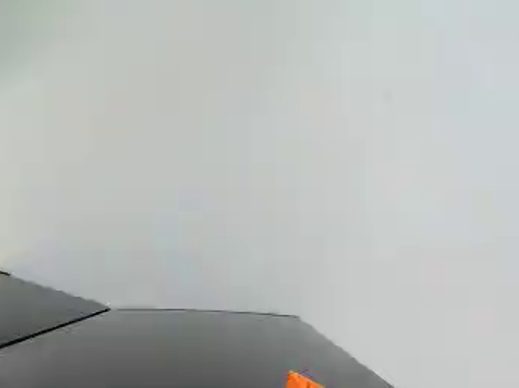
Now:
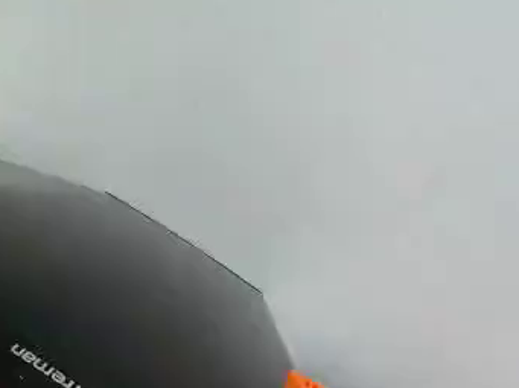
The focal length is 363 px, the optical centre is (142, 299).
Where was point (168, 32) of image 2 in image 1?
[170, 173]
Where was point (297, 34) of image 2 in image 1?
[285, 172]
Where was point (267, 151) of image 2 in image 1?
[266, 270]
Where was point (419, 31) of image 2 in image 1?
[396, 166]
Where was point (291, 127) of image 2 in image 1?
[287, 249]
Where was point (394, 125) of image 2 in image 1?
[384, 246]
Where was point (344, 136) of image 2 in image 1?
[338, 256]
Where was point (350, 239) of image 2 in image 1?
[356, 351]
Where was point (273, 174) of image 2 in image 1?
[274, 290]
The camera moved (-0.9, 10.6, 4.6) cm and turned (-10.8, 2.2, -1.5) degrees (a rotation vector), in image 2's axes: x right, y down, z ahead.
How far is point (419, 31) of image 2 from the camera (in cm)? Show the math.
In image 1: (396, 166)
Lens distortion: too large to triangulate
Estimated depth ≈ 69.3 cm
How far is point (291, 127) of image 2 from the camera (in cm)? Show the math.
In image 1: (287, 249)
Lens distortion: small
Corrected for the turn = (287, 249) rotated by (10.8, -2.2, 1.5) degrees = (279, 182)
Shift in y = 182 - 127 = 55 px
Pixels from centre = 182 - 299 = -117 px
Depth = (focal length × move down - pixels from centre × move ahead) / shift = (363 × 10.6 - (-117) × 4.6) / 55 = (3847.8 - (-538.2)) / 55 = 4386 / 55 = 79.7 cm
